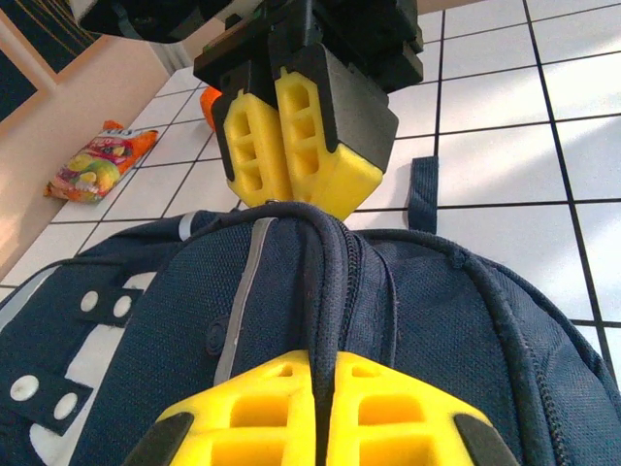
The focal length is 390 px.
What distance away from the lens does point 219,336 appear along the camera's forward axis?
0.393 feet

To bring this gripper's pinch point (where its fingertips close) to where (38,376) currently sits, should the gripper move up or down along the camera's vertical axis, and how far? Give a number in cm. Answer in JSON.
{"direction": "down", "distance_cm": 4.9}

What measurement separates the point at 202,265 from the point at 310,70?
0.266ft

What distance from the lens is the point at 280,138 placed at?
0.17 m

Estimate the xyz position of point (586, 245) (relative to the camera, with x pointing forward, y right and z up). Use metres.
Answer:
(0.261, 0.191, -0.007)

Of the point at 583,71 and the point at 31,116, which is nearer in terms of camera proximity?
the point at 583,71

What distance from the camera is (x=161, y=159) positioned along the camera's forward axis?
534 mm

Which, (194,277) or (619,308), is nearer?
(194,277)

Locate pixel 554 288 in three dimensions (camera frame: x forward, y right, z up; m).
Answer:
(0.249, 0.161, -0.035)

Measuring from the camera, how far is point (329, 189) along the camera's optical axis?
0.14 m

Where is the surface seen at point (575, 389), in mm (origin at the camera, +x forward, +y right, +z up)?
(101, 71, -41)

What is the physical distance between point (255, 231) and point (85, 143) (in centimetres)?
60.4

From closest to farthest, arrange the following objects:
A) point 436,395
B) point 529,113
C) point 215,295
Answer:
point 436,395 → point 215,295 → point 529,113

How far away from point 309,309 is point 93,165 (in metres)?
0.52

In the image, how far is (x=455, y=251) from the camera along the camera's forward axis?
0.12 meters

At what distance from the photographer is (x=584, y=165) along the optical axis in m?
0.30

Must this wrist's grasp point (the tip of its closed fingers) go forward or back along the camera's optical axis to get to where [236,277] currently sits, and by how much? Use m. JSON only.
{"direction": "forward", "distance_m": 0.033}

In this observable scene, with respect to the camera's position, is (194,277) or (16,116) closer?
(194,277)

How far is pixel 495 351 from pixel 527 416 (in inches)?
0.61

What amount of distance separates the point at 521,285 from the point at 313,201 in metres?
0.08

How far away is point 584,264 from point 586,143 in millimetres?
125

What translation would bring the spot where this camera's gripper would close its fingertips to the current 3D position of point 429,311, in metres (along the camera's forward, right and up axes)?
(0.014, 0.033, 0.013)

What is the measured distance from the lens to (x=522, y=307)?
0.12m

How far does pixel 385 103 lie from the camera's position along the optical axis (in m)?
0.18

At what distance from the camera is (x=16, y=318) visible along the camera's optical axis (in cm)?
25.9

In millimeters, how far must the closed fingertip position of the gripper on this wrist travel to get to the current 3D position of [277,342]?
18

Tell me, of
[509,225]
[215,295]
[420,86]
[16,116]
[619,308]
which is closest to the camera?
[215,295]
